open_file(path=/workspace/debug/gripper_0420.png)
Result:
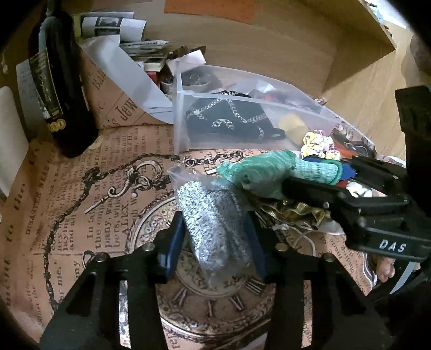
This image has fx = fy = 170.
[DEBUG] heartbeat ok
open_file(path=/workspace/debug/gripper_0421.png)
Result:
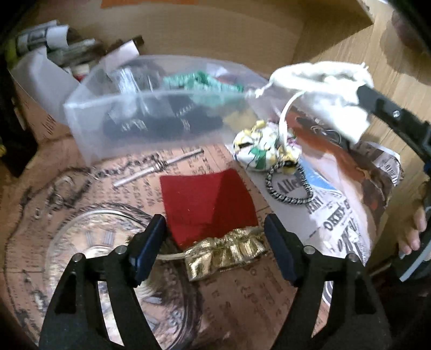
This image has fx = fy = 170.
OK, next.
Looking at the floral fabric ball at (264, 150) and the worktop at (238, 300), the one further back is the floral fabric ball.
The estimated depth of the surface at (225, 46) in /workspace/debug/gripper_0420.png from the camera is 31.2 cm.
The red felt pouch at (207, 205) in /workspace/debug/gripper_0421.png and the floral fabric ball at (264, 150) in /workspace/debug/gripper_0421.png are 8.1 cm apart.
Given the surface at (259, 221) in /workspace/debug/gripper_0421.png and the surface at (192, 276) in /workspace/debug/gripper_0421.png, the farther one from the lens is the surface at (259, 221) in /workspace/debug/gripper_0421.png.
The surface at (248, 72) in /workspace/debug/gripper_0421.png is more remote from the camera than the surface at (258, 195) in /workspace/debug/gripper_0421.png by 9.3 cm.
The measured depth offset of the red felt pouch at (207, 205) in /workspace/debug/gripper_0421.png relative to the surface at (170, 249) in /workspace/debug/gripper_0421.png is 2.6 cm.
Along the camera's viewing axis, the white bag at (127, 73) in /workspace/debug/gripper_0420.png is 19.3 cm out.
